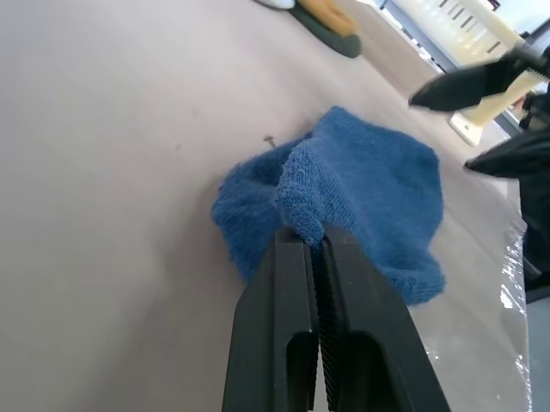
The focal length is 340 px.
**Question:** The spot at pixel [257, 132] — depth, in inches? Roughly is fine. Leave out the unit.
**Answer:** 7

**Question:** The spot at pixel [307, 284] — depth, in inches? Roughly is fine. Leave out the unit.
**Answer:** 3

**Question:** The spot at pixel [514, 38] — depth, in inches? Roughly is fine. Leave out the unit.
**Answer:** 12

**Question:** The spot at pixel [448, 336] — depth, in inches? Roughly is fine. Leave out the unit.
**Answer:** 7

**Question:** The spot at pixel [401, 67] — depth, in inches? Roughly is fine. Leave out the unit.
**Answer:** 16

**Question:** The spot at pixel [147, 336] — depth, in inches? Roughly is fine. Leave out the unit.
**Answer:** 4

